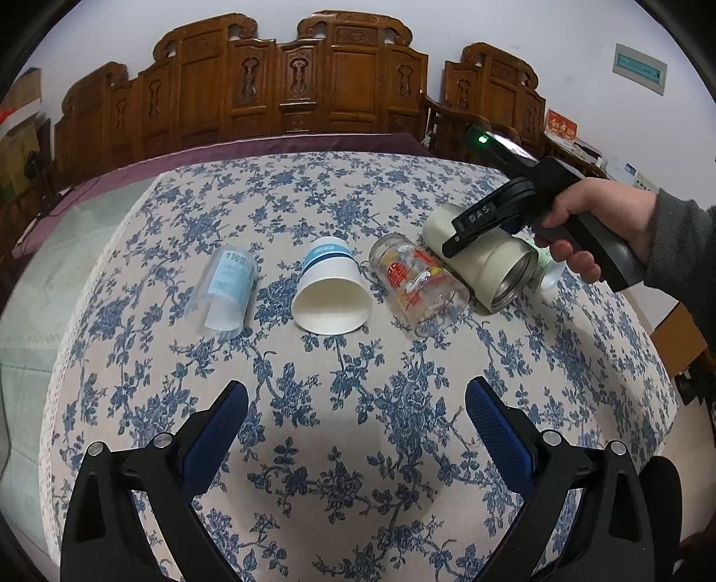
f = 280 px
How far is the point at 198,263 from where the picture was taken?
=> 0.311 m
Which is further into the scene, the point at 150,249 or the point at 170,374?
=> The point at 150,249
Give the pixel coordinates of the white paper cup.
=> 331,291
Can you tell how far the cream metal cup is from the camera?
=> 0.264 m
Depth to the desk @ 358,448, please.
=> 0.197 m
